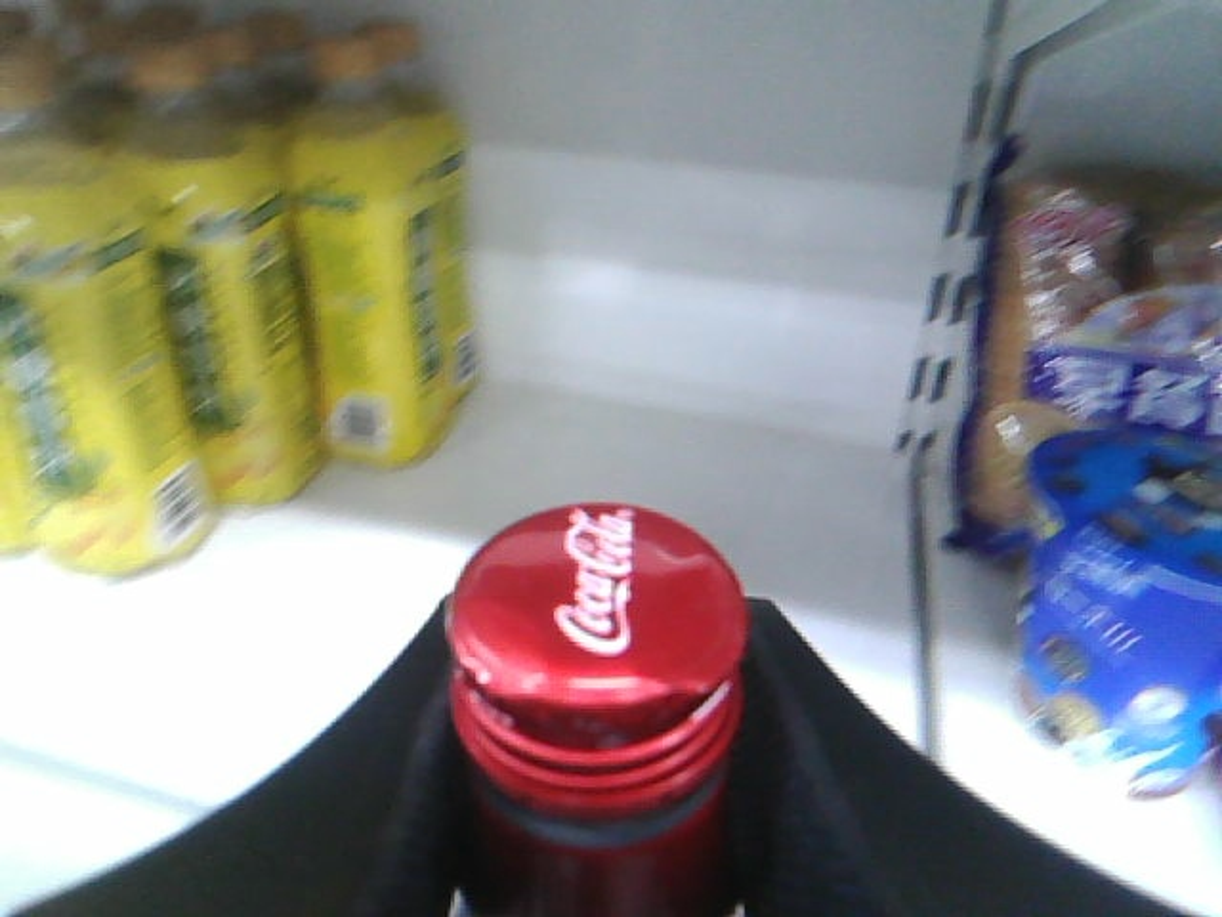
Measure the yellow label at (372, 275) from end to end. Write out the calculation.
True span ≈ 16.6 cm
Edges: (357, 136), (393, 463)
Span in the image = √((393 − 357)² + (463 − 136)²) = 329 px
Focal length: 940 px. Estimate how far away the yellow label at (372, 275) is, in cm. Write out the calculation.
Depth = focal length × true span / span in the image = 940 × 16.6 / 329 = 47.4 cm
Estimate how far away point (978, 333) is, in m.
0.446
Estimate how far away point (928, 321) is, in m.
0.518
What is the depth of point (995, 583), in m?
0.444
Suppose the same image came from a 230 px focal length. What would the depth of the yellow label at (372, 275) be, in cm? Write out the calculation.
Depth = focal length × true span / span in the image = 230 × 16.6 / 329 = 11.6 cm
